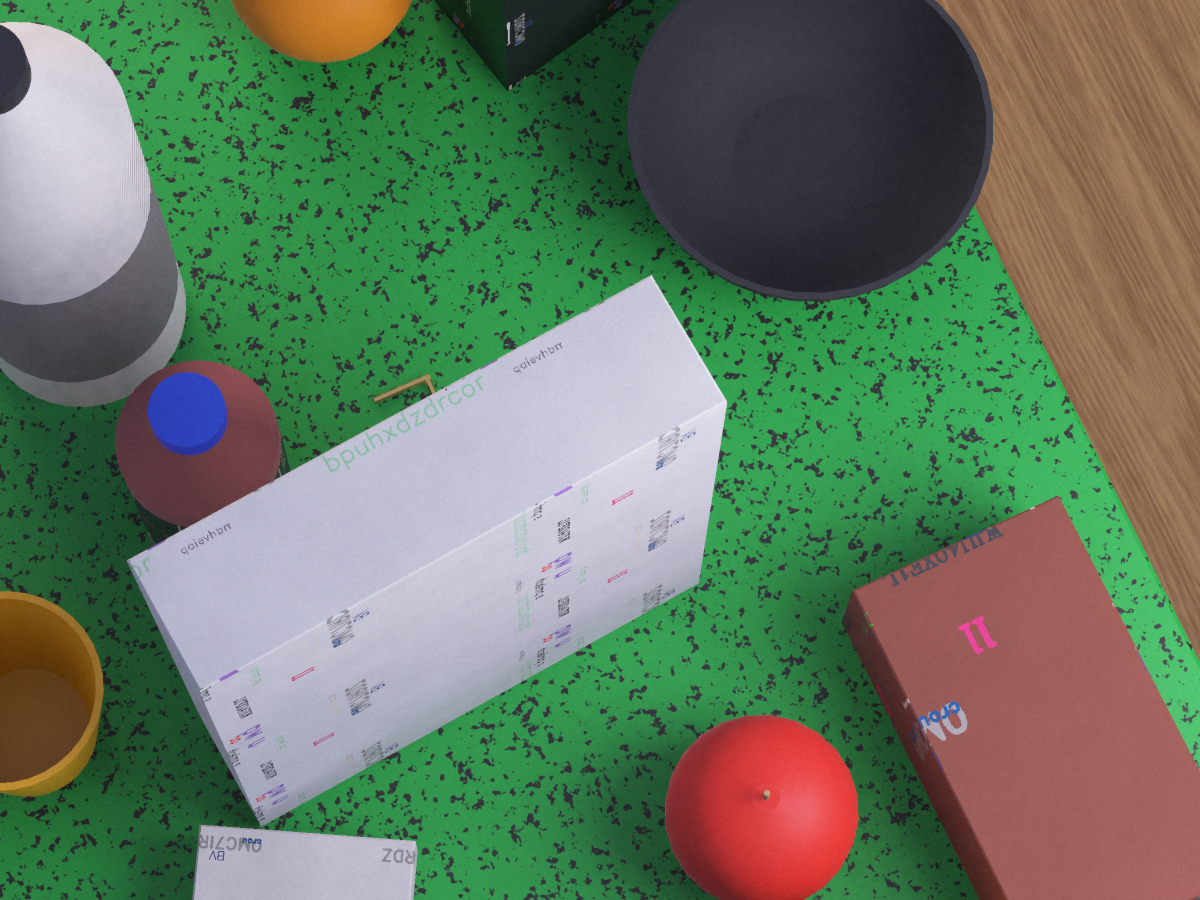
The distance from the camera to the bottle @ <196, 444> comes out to 1.56 m.
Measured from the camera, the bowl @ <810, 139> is 1.75 m away.
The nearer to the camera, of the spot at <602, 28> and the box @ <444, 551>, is the box @ <444, 551>.
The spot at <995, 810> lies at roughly 1.62 m from the camera.
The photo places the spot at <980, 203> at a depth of 2.51 m.
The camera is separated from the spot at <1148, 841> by 1.61 m.
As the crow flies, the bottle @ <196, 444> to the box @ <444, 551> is 0.19 m.
